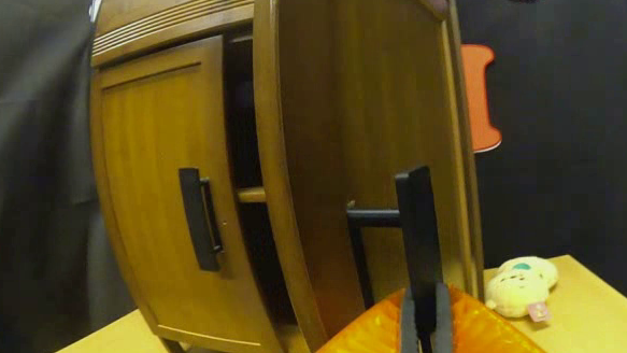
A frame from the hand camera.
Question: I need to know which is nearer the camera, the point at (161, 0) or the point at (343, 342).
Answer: Looking at the point at (161, 0) and the point at (343, 342), what sits nearer the lens is the point at (343, 342).

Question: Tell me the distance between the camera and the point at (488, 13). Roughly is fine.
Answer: The camera is separated from the point at (488, 13) by 802mm.

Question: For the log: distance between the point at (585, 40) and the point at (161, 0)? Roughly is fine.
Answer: A string stretched from the point at (585, 40) to the point at (161, 0) would measure 1072mm.

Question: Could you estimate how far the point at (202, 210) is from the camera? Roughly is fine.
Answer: Measured from the camera, the point at (202, 210) is 410mm away.

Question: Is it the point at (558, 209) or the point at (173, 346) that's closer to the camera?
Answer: Comparing the point at (558, 209) and the point at (173, 346), the smaller distance from the camera belongs to the point at (173, 346).

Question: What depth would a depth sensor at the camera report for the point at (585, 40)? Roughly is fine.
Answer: The point at (585, 40) appears at a camera distance of 697mm.

